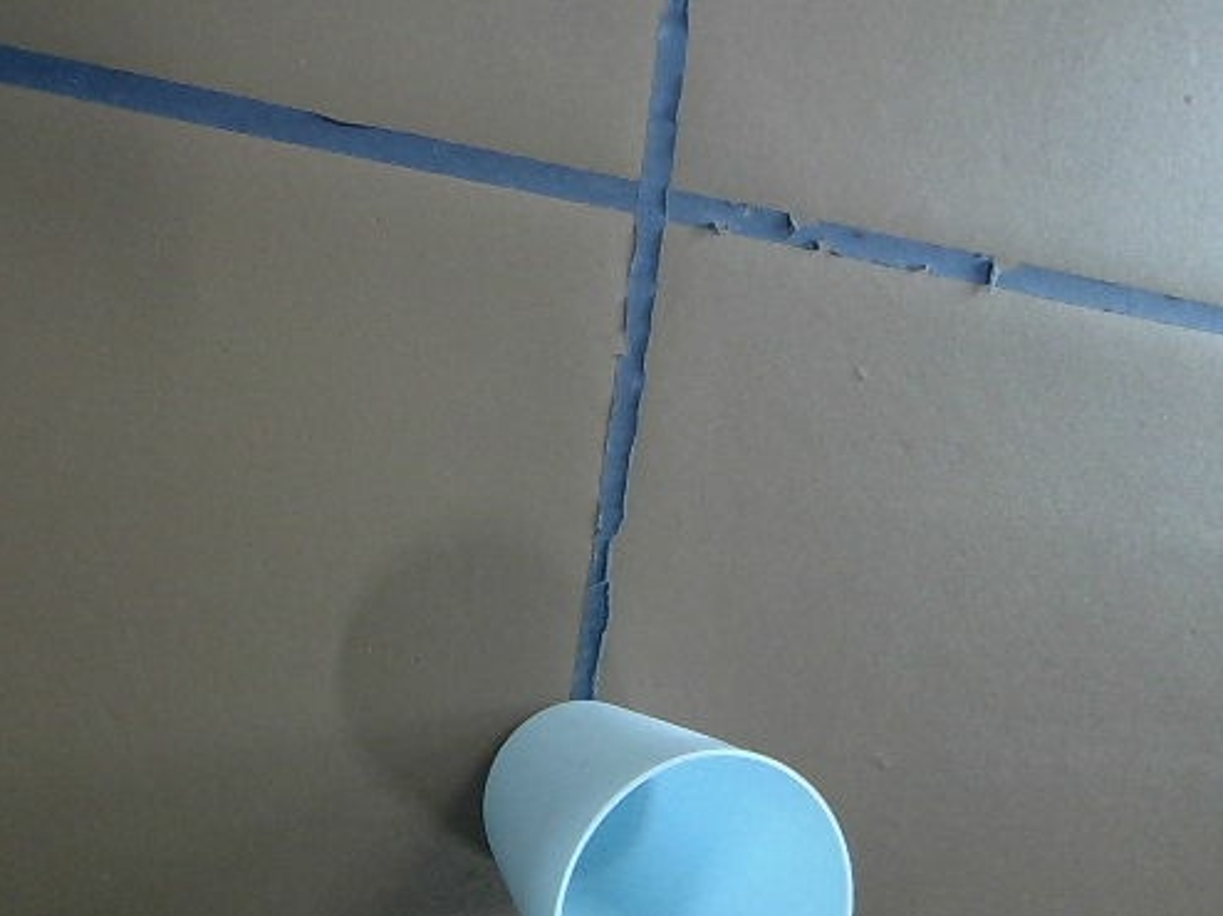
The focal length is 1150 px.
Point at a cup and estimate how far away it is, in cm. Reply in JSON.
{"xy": [664, 847], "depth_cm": 33.0}
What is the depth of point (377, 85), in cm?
32.6
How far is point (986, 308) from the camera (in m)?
0.387
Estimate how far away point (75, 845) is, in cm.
30.5
